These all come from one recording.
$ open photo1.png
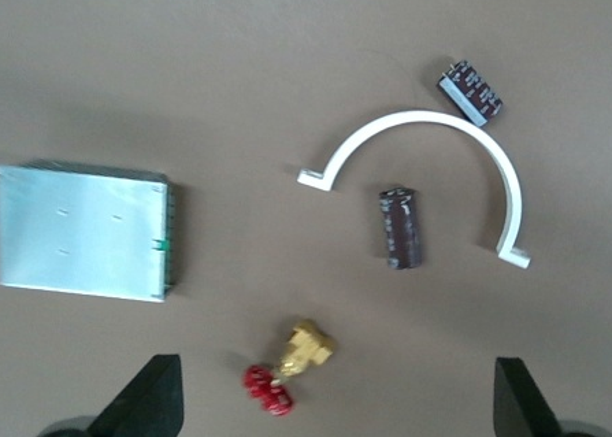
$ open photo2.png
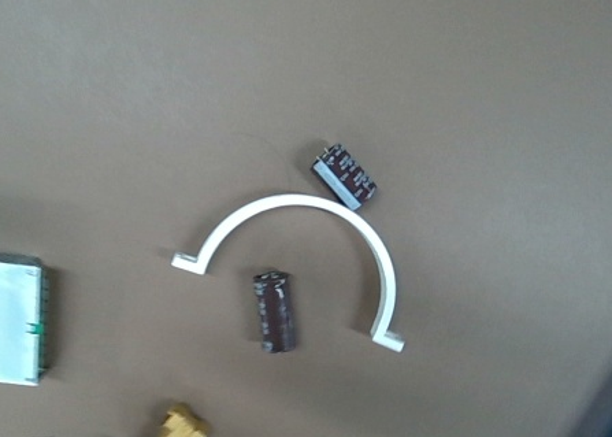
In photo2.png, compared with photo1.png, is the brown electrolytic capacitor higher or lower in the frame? lower
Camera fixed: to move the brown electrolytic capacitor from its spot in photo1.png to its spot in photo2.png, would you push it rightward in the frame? no
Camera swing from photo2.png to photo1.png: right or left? left
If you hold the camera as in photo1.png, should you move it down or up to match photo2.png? up
